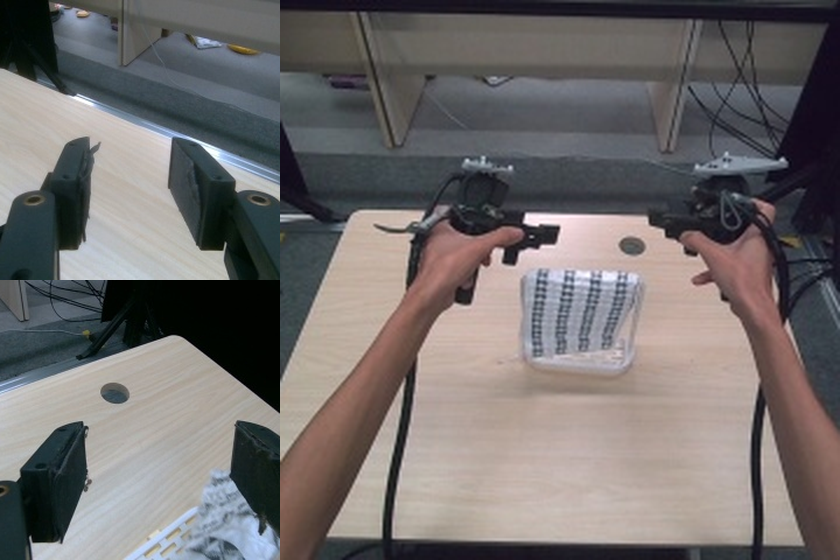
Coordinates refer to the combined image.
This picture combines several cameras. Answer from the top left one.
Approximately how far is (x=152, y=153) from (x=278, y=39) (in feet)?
3.911

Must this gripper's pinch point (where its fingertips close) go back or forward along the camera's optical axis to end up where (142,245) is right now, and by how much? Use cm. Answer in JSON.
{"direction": "forward", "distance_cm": 21.1}

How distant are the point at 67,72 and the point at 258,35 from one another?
3.849 ft

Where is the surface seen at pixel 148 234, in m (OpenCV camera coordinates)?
(0.010, 0.123, 0.335)

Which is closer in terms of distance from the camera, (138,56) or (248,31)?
(248,31)

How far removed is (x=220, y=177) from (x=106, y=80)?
1684 mm

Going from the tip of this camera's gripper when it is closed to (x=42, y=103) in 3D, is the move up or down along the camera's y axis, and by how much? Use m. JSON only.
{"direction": "up", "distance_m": 0.084}

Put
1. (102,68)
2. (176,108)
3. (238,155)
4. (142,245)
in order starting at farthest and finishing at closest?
(102,68)
(176,108)
(238,155)
(142,245)

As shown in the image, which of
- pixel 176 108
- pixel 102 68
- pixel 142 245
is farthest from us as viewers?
pixel 102 68

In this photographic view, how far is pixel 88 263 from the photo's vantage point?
30.2cm

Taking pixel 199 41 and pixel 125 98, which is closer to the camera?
pixel 125 98

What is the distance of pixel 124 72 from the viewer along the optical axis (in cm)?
175.8

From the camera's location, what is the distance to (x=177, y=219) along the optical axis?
13.87 inches

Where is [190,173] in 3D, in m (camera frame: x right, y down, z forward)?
(0.016, 0.011, 0.084)

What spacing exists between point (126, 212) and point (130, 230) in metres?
0.026

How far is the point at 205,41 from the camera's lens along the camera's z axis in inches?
80.95

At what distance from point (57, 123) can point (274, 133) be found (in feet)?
4.144

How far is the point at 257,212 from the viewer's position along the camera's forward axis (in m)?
0.065

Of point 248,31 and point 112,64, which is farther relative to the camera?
point 112,64

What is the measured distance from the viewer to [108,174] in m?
0.397

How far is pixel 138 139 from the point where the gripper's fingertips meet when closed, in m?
0.341

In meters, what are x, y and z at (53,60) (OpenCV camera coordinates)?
(-0.530, -0.488, 1.488)

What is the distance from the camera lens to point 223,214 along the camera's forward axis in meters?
0.076

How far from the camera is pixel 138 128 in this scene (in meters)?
0.472

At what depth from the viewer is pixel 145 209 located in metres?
0.359

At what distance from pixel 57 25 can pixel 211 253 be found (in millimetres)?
2456

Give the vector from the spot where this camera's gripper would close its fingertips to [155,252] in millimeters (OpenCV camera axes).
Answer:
(25, 133, 207)
